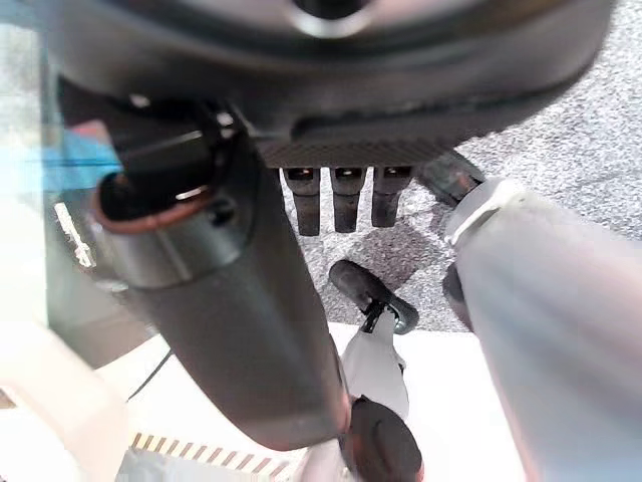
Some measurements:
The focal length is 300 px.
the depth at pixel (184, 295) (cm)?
6.3 centimetres.
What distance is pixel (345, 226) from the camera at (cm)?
18.0 centimetres.
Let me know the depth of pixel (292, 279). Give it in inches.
3.0 inches.
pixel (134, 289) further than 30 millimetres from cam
Yes.
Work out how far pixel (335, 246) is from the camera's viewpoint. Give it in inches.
25.7 inches.
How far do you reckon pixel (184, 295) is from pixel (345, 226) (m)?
0.127 metres.
